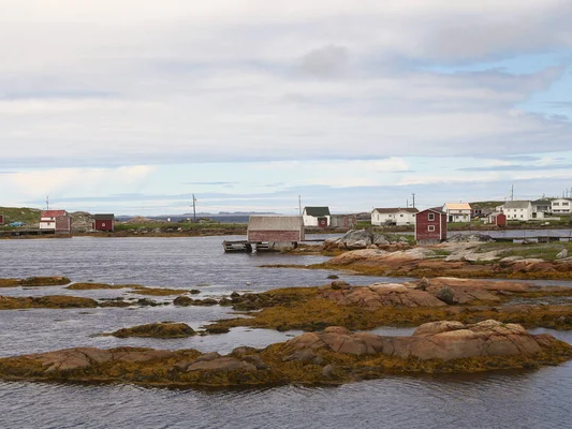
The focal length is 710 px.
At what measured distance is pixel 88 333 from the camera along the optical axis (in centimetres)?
3924

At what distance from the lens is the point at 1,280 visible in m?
67.4

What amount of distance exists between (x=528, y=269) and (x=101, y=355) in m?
46.6

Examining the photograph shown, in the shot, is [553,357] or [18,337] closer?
[553,357]

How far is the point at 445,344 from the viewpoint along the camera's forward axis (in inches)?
1201

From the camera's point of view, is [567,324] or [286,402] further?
[567,324]

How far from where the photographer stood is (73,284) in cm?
6482

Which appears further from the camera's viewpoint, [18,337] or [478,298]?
[478,298]

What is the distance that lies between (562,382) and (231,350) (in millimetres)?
14582

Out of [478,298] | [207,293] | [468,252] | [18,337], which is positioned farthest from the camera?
[468,252]

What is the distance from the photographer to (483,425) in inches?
918

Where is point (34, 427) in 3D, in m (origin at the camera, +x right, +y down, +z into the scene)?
(-8.25, 7.00, 23.15)

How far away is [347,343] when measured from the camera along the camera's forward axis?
3096 centimetres

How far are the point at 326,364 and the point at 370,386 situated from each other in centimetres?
265

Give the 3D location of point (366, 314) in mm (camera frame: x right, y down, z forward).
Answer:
(4835, 6031, 42597)

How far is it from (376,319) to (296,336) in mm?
8044

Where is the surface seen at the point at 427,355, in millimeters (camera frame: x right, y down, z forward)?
(6006, 5986, 30095)

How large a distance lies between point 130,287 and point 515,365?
41042mm

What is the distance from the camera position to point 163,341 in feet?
118

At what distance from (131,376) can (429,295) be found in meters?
24.0

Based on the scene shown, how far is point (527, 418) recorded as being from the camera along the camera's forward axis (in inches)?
937

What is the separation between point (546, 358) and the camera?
30757mm

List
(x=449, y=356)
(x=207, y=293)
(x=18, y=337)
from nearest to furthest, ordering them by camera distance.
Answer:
(x=449, y=356) → (x=18, y=337) → (x=207, y=293)
